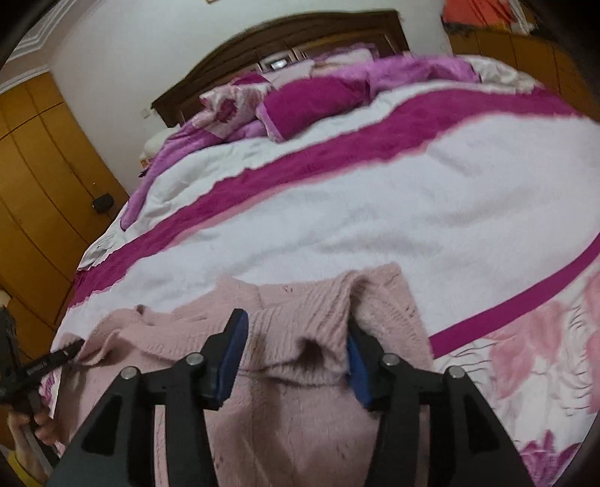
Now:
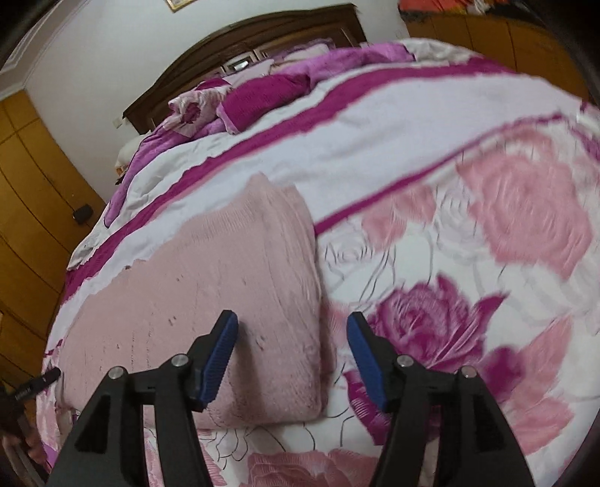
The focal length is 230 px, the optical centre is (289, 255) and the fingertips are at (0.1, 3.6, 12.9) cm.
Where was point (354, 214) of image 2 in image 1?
[482, 335]
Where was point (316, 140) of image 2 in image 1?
[407, 180]
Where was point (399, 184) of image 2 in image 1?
[533, 295]
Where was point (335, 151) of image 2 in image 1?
[445, 210]
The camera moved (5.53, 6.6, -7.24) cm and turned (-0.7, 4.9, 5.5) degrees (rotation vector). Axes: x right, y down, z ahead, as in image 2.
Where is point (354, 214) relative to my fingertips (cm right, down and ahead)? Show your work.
Match in image 1: (482, 335)
Lens distortion: too large to triangulate
Depth by eye ≈ 17.3 cm
Right of the camera ≈ 5.0 cm
Down from the camera ≈ -3.3 cm
Offset = (right, down, depth) - fingertips = (5.0, -3.3, 17.3) - (0.1, 3.6, 12.9) = (4.9, -6.9, 4.4) cm
Between the fingers? no
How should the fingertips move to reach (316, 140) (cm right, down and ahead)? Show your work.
Match in image 1: (407, 180)
Lens distortion: too large to triangulate
Depth by eye ≈ 27.2 cm
Right of the camera ≈ 3.5 cm
Down from the camera ≈ -15.1 cm
Offset = (right, down, depth) - fingertips = (3.5, -15.1, 27.2) - (0.1, 3.6, 12.9) = (3.4, -18.7, 14.3) cm
Between the fingers? no
